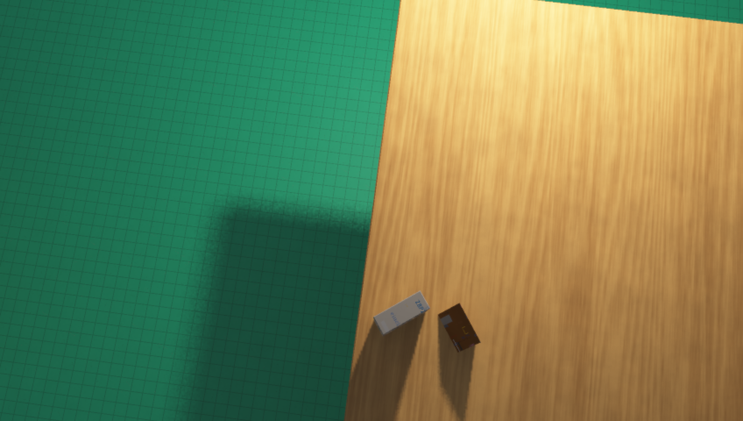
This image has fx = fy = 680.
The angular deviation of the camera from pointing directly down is 12 degrees.
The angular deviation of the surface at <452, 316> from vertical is 30 degrees.
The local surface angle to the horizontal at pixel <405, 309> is 0 degrees.
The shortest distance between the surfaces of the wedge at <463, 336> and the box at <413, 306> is 19mm.
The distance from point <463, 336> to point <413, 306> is 111mm.
